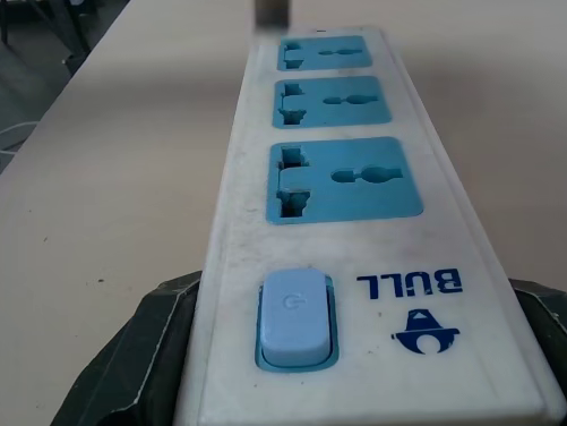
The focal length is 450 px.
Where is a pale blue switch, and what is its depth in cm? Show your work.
Pixel: (295, 309)
Endpoints: (261, 319), (328, 316)
Span in the image = sqrt((328 - 261)**2 + (319 - 316)**2) = 67 px
True span ~ 1.0 cm
Distance = focal length * true span / span in the image = 450 * 1.0 / 67 = 6.7 cm
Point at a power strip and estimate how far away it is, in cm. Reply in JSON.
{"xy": [363, 346], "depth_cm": 6.7}
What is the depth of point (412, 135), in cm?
11.3
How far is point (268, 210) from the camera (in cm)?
9.3
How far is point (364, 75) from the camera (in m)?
0.140
